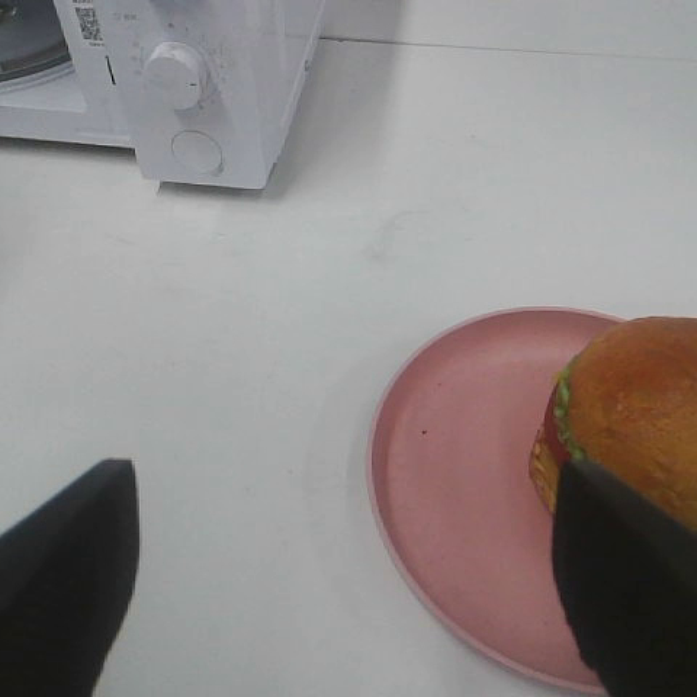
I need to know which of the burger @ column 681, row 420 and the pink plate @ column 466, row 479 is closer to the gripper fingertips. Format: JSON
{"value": "burger"}

